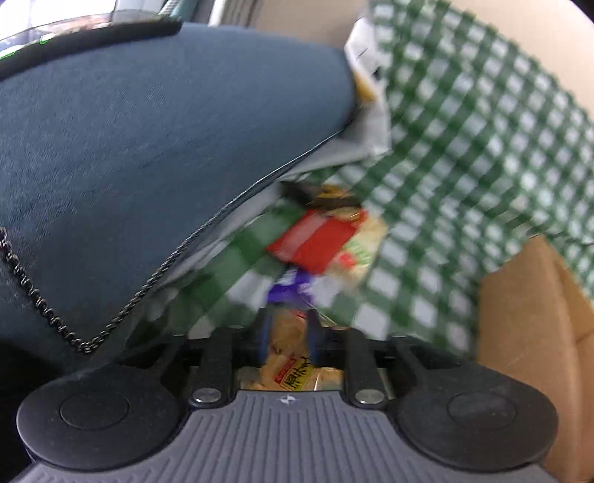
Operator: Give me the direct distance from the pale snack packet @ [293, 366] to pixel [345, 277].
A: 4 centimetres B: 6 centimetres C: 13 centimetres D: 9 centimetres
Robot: C: 13 centimetres
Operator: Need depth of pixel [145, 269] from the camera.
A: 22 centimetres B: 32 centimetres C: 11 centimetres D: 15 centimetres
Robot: D: 15 centimetres
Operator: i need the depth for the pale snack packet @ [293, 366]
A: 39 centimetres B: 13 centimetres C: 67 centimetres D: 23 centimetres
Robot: B: 13 centimetres
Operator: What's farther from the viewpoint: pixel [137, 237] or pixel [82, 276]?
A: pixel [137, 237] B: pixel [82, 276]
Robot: A: pixel [137, 237]
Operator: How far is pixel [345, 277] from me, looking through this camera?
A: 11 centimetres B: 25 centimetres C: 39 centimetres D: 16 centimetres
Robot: B: 25 centimetres
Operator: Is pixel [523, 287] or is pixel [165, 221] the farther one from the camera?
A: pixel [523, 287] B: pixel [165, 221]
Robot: A: pixel [523, 287]
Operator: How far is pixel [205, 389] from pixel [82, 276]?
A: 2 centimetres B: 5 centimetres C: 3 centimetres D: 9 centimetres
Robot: D: 9 centimetres
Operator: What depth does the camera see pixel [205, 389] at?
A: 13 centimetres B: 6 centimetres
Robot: B: 6 centimetres
